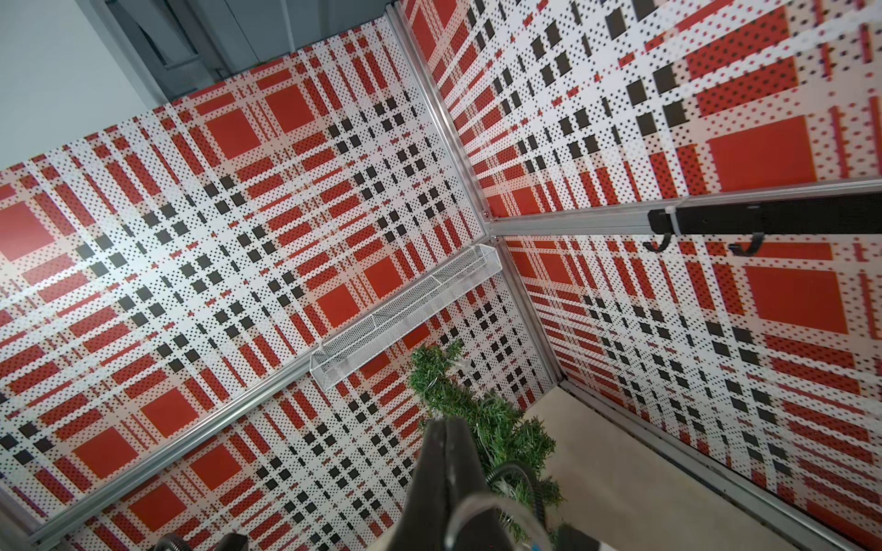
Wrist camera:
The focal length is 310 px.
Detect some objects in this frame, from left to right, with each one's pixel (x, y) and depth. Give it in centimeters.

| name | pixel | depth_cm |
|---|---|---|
| white wire shelf | [347, 351] | 64.9 |
| green artificial pine branch | [500, 434] | 43.5 |

